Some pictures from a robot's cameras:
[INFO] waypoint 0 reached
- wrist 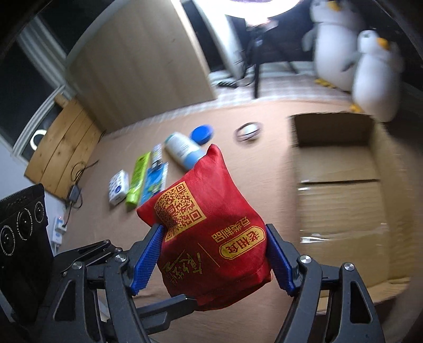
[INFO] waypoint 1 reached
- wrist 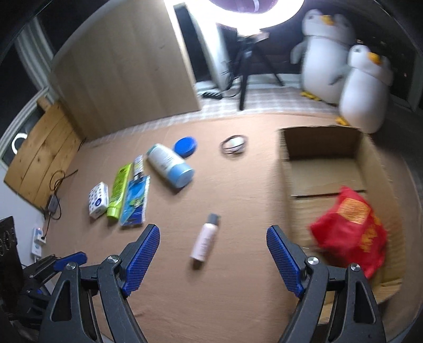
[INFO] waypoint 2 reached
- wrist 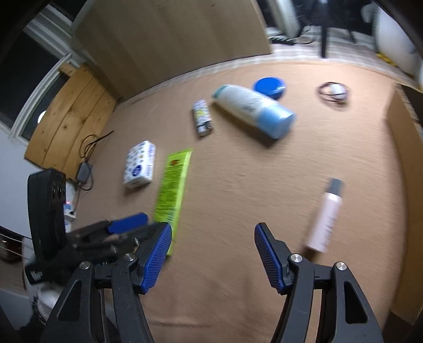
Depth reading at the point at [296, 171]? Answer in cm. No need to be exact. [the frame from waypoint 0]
The depth is 23 centimeters.
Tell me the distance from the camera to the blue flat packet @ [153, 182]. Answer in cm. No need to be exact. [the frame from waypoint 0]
Roughly 34 centimeters from the viewpoint.
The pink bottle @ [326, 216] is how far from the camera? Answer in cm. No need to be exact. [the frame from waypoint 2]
It's about 11 centimeters away.
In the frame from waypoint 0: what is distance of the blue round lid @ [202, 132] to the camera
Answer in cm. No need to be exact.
That's 34 centimeters.
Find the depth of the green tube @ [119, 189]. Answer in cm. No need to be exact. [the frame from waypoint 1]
It's about 32 centimeters away.
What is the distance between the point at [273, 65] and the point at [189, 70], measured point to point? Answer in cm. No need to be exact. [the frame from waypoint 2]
I get 23 centimeters.
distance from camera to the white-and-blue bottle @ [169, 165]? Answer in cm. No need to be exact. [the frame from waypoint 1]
It's roughly 29 centimeters from the lens.
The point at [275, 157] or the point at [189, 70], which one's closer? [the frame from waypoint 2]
Pretty sure it's the point at [275, 157].
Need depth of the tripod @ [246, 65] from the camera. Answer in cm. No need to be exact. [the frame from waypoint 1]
Close to 31 centimeters.
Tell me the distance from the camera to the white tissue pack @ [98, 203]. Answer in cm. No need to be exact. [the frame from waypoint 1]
It's roughly 30 centimeters from the lens.
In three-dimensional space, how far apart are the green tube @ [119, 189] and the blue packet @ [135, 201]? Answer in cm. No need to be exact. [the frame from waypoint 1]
Looks like 6 centimeters.
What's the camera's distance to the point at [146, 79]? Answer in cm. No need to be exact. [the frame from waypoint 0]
Close to 40 centimeters.
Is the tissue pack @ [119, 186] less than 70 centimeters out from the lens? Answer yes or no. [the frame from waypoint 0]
Yes
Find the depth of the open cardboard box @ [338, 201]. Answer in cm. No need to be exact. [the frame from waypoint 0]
Approximately 18 centimeters.
